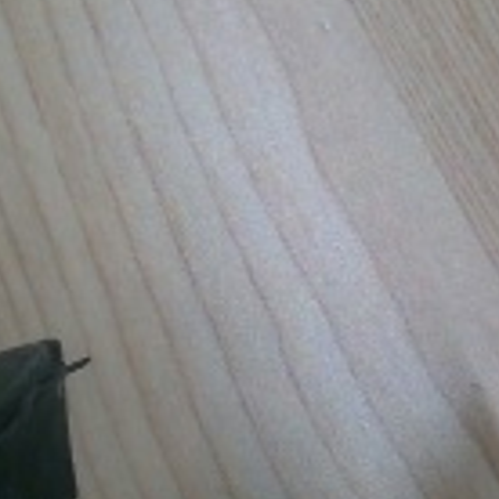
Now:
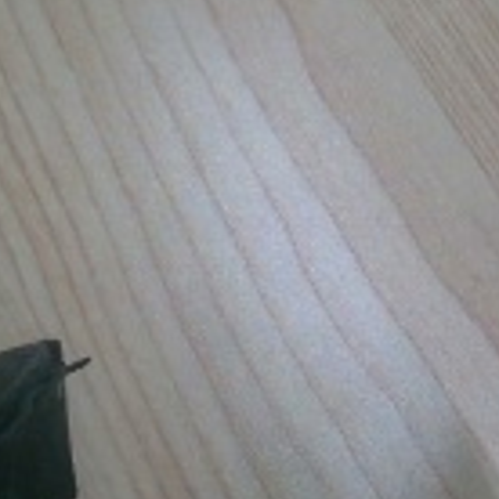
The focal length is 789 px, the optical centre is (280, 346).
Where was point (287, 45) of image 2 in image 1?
[285, 110]
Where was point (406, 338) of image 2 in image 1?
[395, 451]
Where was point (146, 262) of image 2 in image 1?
[116, 354]
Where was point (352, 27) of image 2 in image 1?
[359, 92]
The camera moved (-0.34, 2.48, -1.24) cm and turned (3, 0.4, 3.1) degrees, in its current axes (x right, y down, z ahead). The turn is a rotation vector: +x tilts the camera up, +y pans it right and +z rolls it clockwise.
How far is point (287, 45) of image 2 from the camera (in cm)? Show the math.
Match in image 1: (285, 110)
Lens distortion: small
Without the rotation = (285, 110) rotated by (-3, -0.4, -3.1) degrees = (268, 155)
Disparity in y = 155 - 45 = 110 px
Pixels from centre = 155 - 346 = -191 px
Depth = (focal length * move down - pixels from centre * move ahead) / disparity = (789 * 2.48 - (-191) * (-1.24)) / 110 = (1956.72 - 236.84) / 110 = 1719.88 / 110 = 15.6 cm
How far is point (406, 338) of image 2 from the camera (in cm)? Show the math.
Match in image 1: (395, 451)
Lens distortion: small
Without the rotation = (395, 451) rotated by (-3, -0.4, -3.1) degrees = (397, 487)
Disparity in y = 487 - 338 = 149 px
Pixels from centre = 487 - 346 = 141 px
Depth = (focal length * move down - pixels from centre * move ahead) / disparity = (789 * 2.48 - 141 * (-1.24)) / 149 = (1956.72 - (-174.84)) / 149 = 2131.56 / 149 = 14.3 cm
